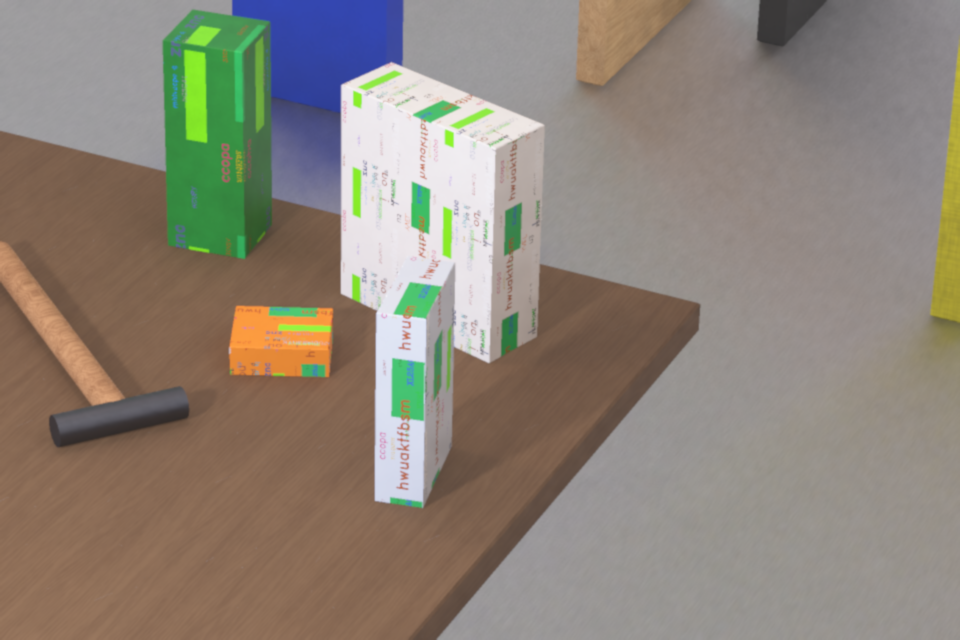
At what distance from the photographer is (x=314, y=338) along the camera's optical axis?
8.902ft

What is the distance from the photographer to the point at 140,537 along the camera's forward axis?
249.9cm

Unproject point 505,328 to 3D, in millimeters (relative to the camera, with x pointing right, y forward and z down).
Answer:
(21, 2738, 7)

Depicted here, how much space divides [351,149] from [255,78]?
131 millimetres

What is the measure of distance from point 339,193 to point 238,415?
229.2 cm

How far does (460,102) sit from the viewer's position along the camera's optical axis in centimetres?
271.0

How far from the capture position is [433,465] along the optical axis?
100.81 inches

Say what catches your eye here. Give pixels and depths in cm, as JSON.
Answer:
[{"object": "box", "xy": [443, 201], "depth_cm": 270.3}]

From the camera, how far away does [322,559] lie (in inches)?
97.57

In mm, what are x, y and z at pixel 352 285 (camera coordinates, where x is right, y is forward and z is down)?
(-110, 2821, -30)

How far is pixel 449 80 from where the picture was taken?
208.06 inches

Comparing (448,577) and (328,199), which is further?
(328,199)

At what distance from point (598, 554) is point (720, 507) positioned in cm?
19.7

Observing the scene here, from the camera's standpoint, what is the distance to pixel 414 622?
2.409 m

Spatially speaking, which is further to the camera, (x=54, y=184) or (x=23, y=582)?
(x=54, y=184)

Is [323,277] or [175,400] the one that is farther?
[323,277]

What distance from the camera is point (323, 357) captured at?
2.702 m

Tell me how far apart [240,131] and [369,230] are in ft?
0.490
